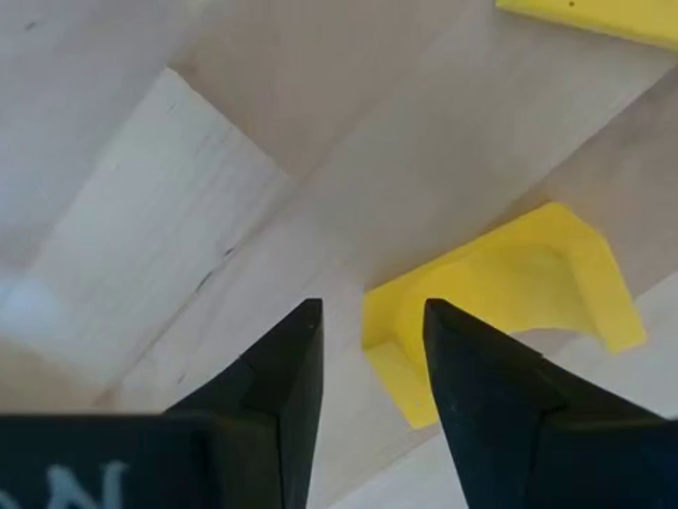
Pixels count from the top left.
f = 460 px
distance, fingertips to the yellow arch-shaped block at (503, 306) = 2.0 in
